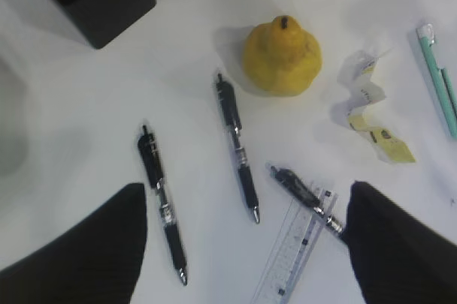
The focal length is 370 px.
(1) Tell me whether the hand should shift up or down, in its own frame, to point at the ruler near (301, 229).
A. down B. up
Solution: A
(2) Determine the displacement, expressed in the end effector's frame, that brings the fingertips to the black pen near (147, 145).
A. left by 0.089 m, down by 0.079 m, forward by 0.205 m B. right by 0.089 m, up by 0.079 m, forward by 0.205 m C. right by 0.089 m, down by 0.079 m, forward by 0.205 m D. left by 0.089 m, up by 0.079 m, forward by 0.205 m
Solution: A
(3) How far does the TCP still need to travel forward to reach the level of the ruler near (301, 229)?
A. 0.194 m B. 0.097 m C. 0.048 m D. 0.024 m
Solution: A
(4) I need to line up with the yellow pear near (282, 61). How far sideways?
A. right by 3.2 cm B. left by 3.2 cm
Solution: A
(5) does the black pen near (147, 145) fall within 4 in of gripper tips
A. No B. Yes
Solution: A
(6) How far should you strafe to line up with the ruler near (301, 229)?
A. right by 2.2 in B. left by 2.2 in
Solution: A
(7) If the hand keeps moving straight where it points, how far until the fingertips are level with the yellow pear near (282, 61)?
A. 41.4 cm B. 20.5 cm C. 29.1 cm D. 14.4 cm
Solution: B
